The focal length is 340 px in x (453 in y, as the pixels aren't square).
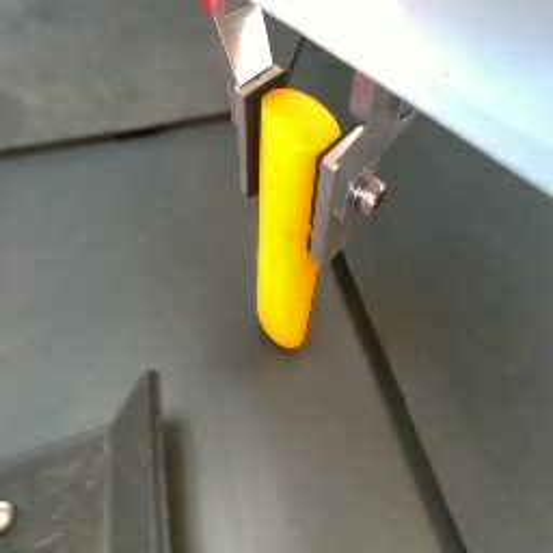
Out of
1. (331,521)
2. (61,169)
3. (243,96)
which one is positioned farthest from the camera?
(61,169)

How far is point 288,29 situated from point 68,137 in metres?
0.211

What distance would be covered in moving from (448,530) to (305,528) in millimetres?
67

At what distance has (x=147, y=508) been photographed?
12.7 cm

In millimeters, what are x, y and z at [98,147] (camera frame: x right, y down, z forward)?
(-152, -87, 297)

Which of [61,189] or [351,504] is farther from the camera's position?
[61,189]

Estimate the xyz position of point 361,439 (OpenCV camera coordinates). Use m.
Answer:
(0.048, 0.063, 0.177)

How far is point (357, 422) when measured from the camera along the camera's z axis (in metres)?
0.182

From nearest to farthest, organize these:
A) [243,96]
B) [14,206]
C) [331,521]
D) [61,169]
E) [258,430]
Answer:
[243,96] → [331,521] → [258,430] → [14,206] → [61,169]

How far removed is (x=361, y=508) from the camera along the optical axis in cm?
16.1

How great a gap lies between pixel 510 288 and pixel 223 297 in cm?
15.7

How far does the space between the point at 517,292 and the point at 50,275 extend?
0.892 ft

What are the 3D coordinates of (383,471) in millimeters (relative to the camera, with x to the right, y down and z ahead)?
(57, 73, 170)

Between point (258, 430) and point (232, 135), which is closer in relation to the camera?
point (258, 430)

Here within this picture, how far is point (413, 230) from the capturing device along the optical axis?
195 mm

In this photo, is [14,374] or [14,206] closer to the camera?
[14,374]

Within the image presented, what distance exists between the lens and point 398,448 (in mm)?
176

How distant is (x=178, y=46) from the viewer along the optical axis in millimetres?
298

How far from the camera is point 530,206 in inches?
6.22

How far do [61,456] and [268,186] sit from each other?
0.141 metres

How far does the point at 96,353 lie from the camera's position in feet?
0.653

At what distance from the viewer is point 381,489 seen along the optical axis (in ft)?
0.544

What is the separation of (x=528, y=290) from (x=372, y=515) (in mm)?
105
